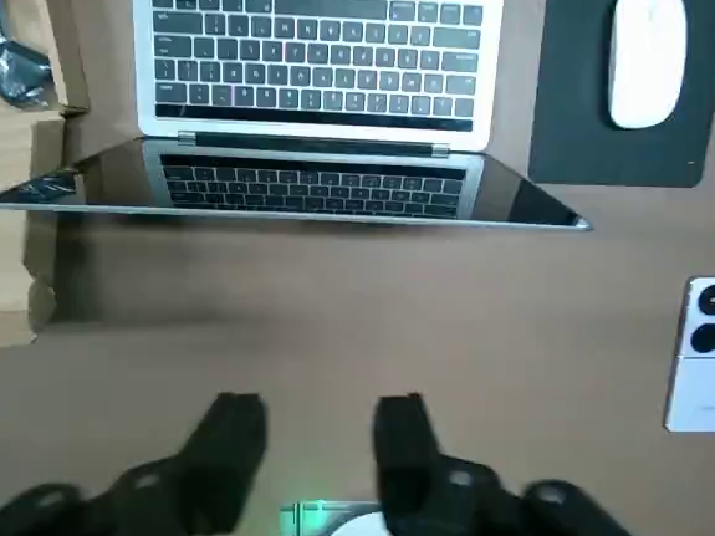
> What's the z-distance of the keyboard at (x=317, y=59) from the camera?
40.2 cm, roughly.
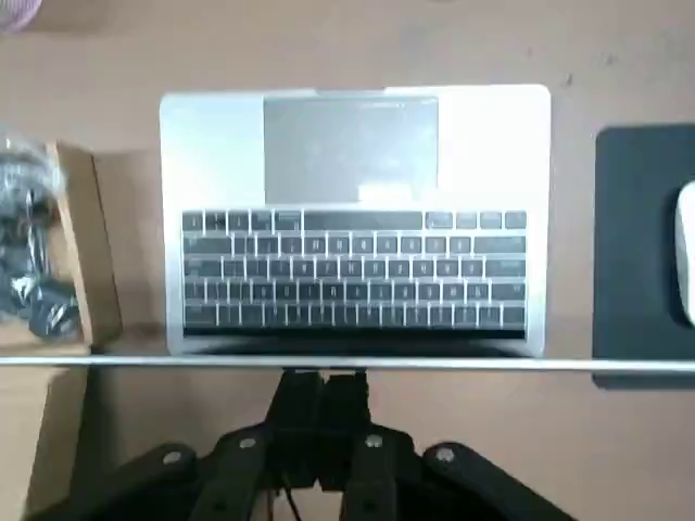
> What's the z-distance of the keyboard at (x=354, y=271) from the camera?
33.5 cm, roughly.
